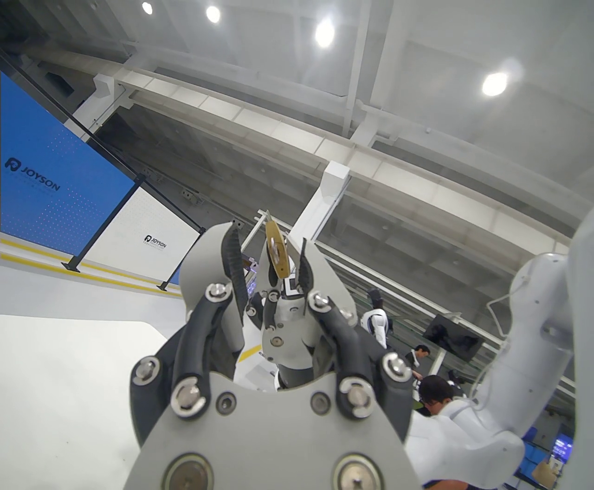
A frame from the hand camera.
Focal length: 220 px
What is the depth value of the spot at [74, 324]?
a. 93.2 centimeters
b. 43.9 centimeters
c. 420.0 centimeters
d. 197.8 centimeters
b.

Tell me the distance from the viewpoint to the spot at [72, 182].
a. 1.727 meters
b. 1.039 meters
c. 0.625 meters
a.

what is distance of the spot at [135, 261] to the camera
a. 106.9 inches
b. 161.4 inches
a.

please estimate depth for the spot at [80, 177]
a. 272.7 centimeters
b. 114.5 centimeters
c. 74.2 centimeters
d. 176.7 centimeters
d.

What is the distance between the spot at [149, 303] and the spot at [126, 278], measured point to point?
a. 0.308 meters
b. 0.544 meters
b.

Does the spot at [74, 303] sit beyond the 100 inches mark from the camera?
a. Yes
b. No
b.

